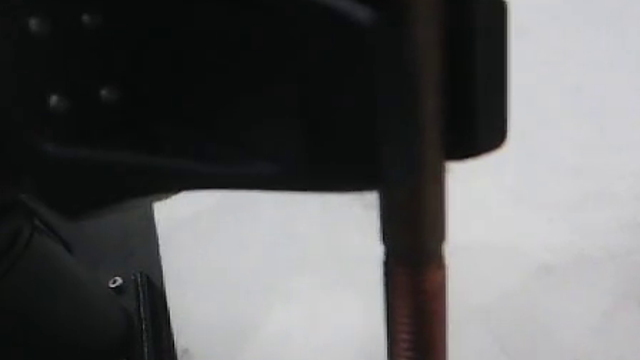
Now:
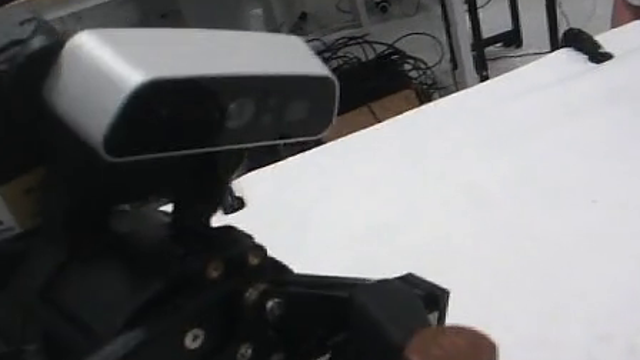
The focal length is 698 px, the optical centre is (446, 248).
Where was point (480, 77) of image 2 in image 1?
out of view
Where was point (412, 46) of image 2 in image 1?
out of view
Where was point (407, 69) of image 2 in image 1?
out of view
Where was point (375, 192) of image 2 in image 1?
hidden
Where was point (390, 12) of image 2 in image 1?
out of view
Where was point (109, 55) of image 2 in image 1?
out of view
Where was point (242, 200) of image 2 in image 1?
hidden
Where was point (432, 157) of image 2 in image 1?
out of view
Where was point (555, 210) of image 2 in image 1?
[604, 35]
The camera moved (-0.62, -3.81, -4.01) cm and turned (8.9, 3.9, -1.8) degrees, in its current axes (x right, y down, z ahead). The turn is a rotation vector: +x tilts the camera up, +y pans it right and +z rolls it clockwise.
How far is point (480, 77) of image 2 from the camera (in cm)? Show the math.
Match in image 1: out of view, so can't triangulate
Depth ≈ 219.8 cm
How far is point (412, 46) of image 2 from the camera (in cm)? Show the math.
Match in image 1: out of view, so can't triangulate
Depth ≈ 266.7 cm
